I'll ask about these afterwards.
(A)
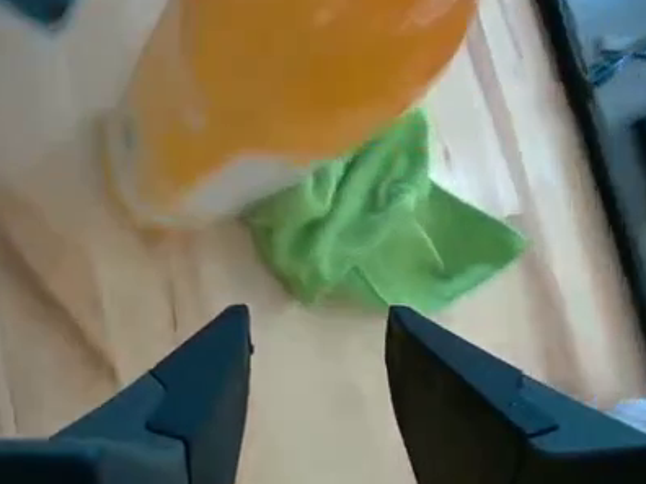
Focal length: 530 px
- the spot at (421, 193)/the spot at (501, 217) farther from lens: spot at (501, 217)
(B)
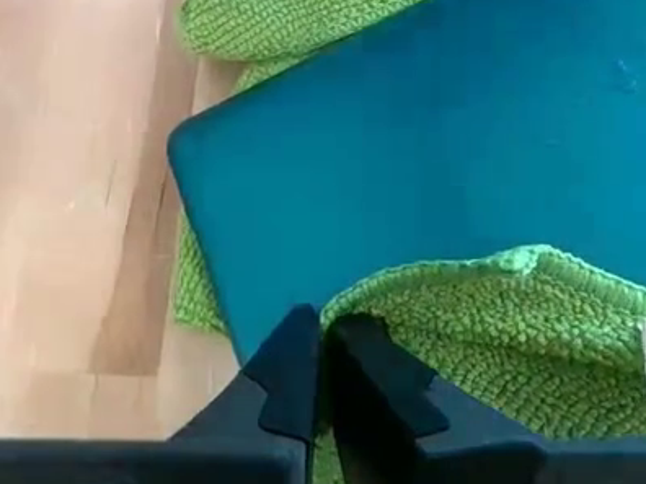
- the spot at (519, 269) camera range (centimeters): 10.0
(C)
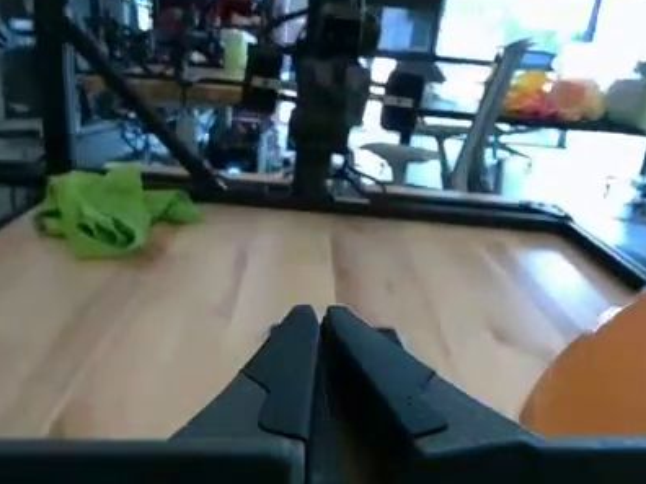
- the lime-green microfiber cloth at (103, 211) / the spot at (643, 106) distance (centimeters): 306.7
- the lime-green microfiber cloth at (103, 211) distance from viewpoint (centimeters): 60.4
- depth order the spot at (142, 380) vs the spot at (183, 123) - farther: spot at (183, 123)
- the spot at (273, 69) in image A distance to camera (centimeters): 14.9
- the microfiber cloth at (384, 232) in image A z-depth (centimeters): 31.5
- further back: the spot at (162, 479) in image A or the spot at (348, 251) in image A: spot at (348, 251) in image A
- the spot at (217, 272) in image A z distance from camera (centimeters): 28.9
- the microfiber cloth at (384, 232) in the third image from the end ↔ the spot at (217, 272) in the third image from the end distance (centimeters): 9.9
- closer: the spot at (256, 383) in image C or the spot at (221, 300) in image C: spot at (256, 383) in image C
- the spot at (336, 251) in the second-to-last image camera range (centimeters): 12.0
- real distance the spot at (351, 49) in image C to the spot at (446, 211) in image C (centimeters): 30.3
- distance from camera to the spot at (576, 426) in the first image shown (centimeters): 6.3
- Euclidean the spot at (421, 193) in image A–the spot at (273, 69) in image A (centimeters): 20.8
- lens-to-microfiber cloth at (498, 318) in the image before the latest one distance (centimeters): 10.0
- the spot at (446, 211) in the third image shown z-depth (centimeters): 77.9
